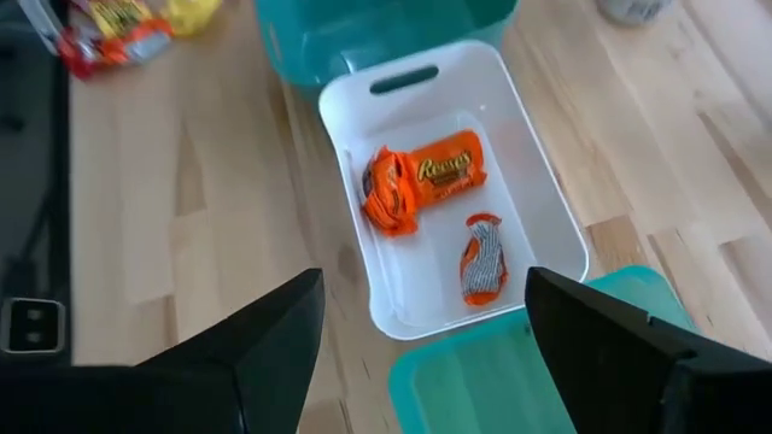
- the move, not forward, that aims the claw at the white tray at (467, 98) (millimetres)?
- Shift 52 millimeters right and 34 millimeters up.
